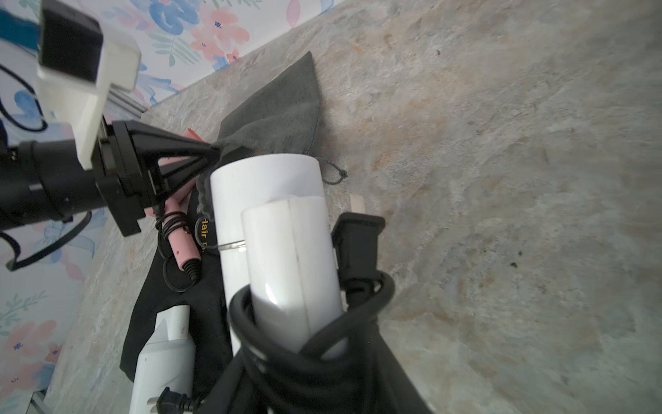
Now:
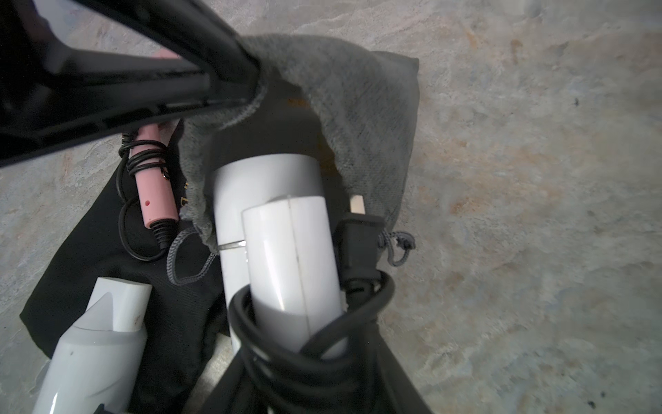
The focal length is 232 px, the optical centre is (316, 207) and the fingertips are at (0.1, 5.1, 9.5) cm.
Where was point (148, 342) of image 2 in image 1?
[197, 350]
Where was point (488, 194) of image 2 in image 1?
[395, 145]
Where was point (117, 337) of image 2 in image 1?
[172, 344]
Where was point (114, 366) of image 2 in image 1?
[174, 364]
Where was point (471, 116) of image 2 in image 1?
[370, 98]
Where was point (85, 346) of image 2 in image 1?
[153, 353]
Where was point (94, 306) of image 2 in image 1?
[156, 330]
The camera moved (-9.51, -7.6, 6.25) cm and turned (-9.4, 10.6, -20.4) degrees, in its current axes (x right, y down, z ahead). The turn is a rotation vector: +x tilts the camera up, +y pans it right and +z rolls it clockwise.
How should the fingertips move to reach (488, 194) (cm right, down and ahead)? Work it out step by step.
Same point in image 1: (395, 145)
Lens distortion: small
Corrected for the turn = (395, 145) rotated by (9.4, -10.6, 20.4) degrees = (376, 132)
Shift in x = 376 - 488 = -112 px
Pixels from centre = 376 - 316 = 60 px
Depth = (focal length · move right - pixels from centre · move ahead) / shift = (232 · (-9.51) - 60 · 6.25) / (-112) = (-2206.32 - 375) / (-112) = -2581.32 / (-112) = 23.0 cm
Right of the camera ≈ 17.2 cm
Down from the camera ≈ -1.2 cm
Offset = (right, down, depth) - fingertips = (17.2, -1.2, 23.0) - (0.1, 5.1, 9.5) = (17.1, -6.3, 13.5) cm
Between the fingers? no
